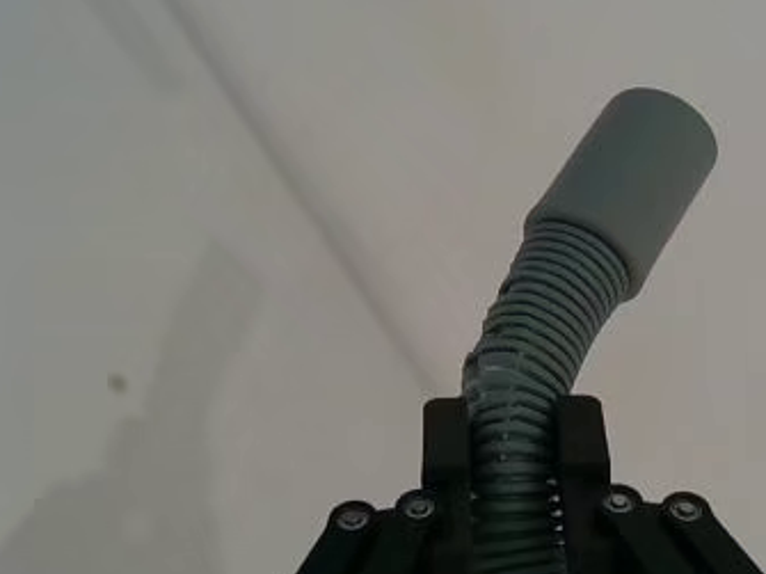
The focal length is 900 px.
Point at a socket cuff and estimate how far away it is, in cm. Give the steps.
Location: (641, 184)
Opposite edges: (577, 148), (680, 220)
Size in the image = √((680 − 577)² + (220 − 148)²) = 126 px
Actual size ≈ 2.6 cm
Distance = focal length × actual size / size in the image = 900 × 2.6 / 126 = 18.6 cm
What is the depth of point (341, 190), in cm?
37.8
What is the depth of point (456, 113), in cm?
42.8
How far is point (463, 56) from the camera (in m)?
0.419
